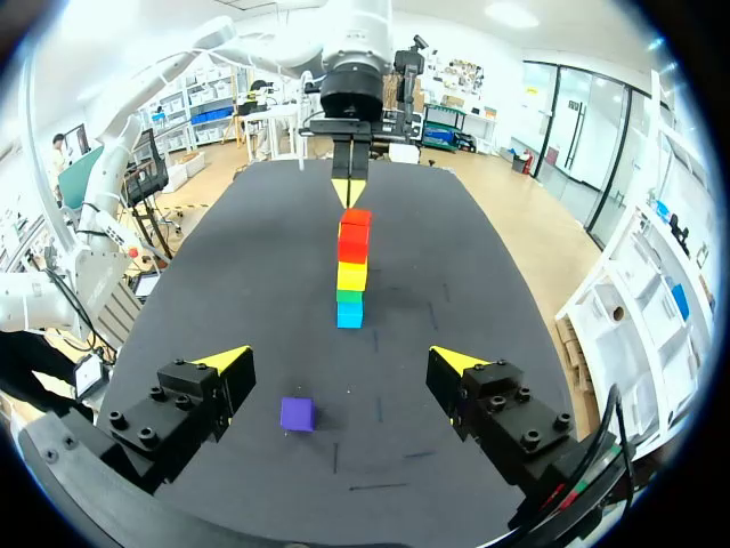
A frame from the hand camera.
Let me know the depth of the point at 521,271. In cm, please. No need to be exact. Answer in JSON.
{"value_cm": 150}
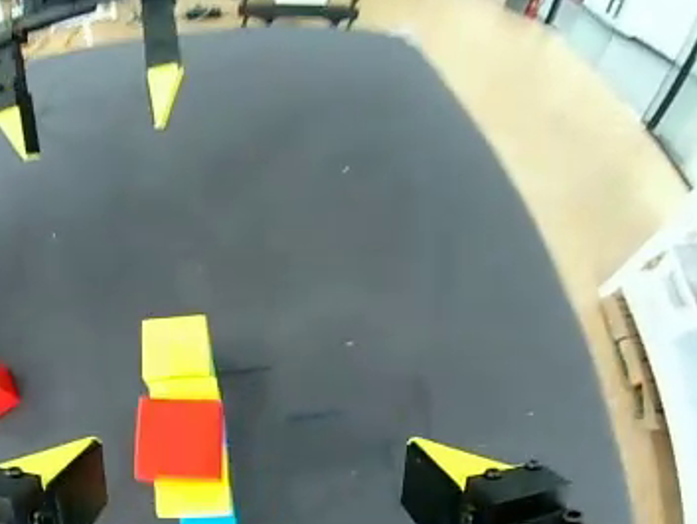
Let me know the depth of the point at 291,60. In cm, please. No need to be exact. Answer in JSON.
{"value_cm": 50}
